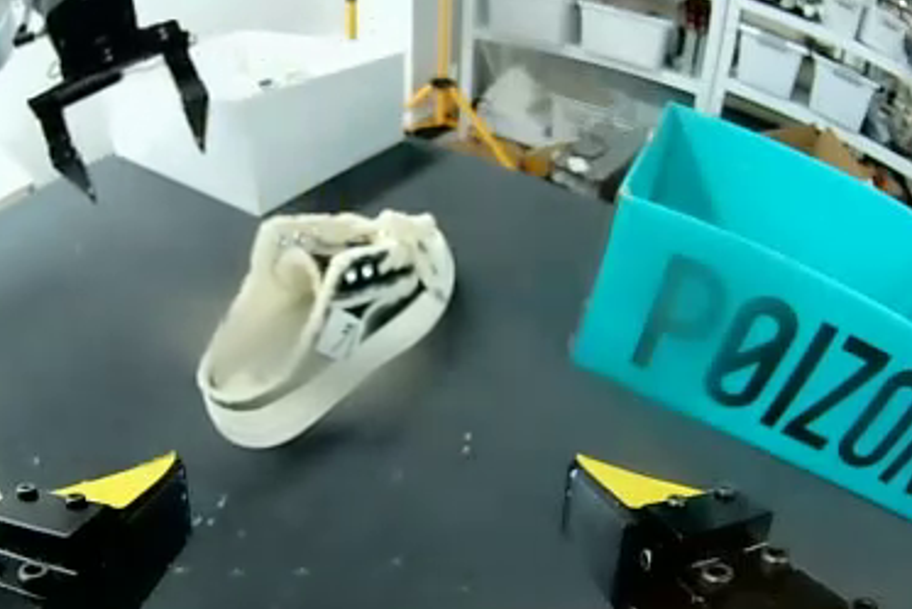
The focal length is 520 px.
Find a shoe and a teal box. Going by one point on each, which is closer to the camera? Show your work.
Shoe: pixel (343, 292), depth ≈ 34.6 cm
Teal box: pixel (773, 299), depth ≈ 26.4 cm
Depths: 26.4 < 34.6
Answer: teal box
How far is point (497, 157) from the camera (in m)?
2.17
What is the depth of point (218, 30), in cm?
163.9
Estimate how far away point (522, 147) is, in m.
2.51
